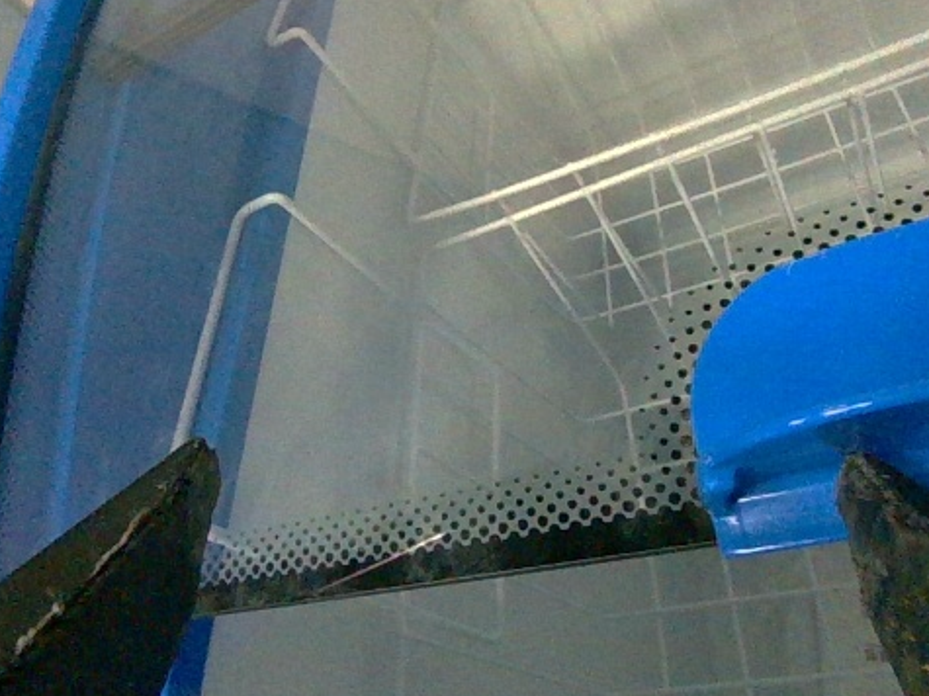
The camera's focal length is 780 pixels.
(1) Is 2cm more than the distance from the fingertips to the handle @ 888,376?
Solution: no
